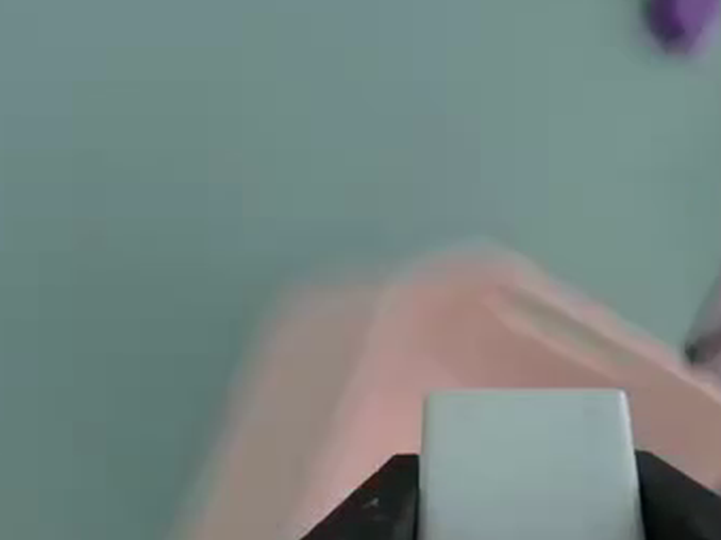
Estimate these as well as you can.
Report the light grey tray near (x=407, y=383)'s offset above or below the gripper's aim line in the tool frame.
It's 32mm down.
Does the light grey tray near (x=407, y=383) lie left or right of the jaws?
From what I can see, left.
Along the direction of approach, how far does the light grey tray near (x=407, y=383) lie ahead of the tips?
Roughly 128mm.
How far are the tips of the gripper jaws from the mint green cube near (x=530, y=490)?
Looks like 19mm.
